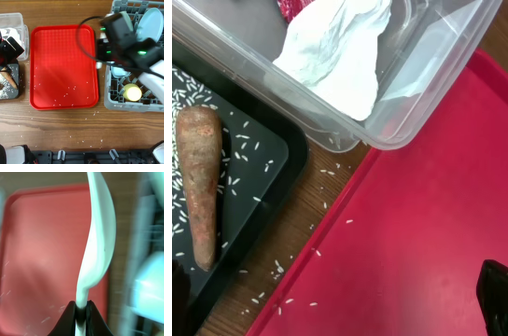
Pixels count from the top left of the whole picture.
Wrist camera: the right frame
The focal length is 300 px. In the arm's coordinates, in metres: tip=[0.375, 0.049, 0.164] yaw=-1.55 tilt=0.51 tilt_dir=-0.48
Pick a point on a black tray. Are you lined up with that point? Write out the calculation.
Black tray: at (267, 160)
Where the gripper would land: (282, 208)
Gap right in the image ≈ -0.010 m
Gap up in the image ≈ 0.038 m
Image right, in the arm's axes = (cos(yaw), sin(yaw)) = (cos(-1.55), sin(-1.55)) = (0.021, -1.000)
Image up, in the arm's axes = (-sin(yaw), cos(yaw)) = (1.000, 0.021)
Move = gap right × image right + gap up × image up = -0.010 × (0.021, -1.000) + 0.038 × (1.000, 0.021) = (0.038, 0.011) m
New position = tip + move = (0.375, 0.049) + (0.038, 0.011) = (0.413, 0.060) m
Distance to move = √(0.038² + 0.011²) = 0.040 m
Lined up (within 0.02 m)? 0.040 ≥ 0.02, so no
